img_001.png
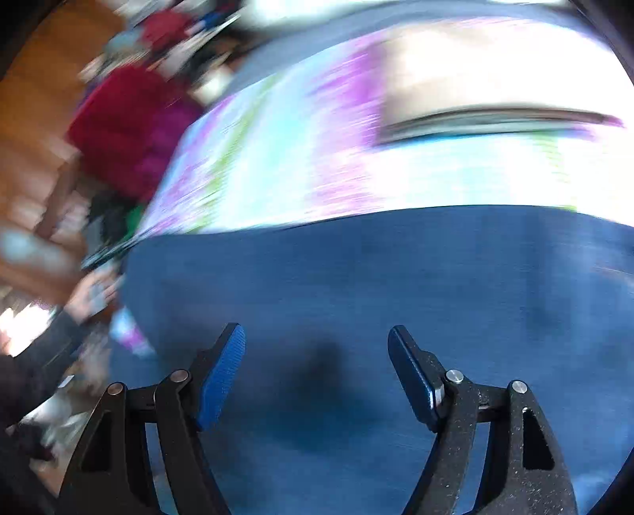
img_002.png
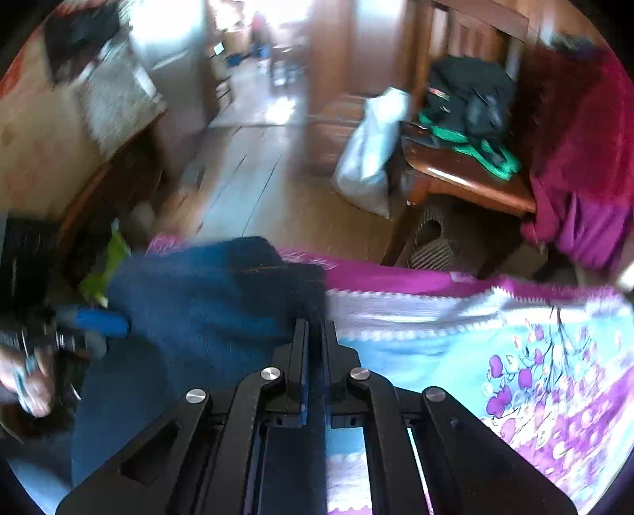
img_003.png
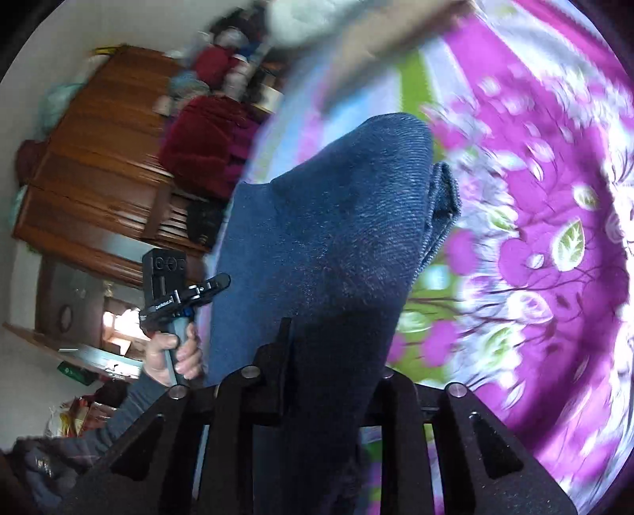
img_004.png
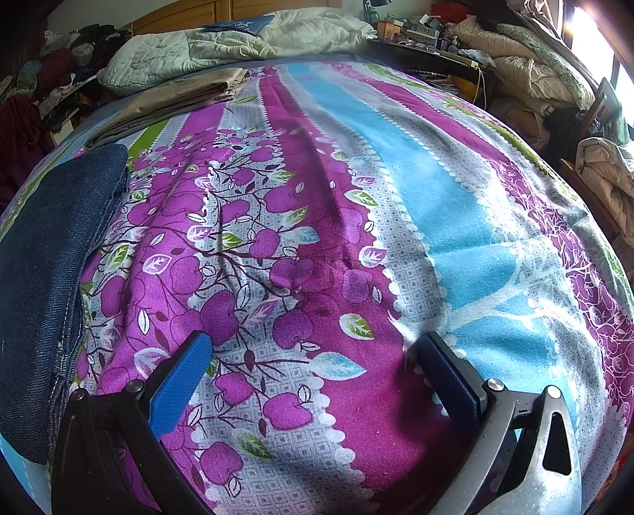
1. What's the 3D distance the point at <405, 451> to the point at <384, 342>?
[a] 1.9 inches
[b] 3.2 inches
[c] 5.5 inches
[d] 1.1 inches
a
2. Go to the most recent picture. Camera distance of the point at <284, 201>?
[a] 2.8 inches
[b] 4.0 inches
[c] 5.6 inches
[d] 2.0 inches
c
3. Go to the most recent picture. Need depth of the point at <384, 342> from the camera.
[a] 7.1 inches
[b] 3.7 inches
b
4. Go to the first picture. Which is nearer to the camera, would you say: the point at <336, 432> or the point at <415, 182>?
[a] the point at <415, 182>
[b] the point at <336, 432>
b
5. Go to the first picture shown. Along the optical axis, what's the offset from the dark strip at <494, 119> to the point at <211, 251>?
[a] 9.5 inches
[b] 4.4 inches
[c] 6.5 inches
b
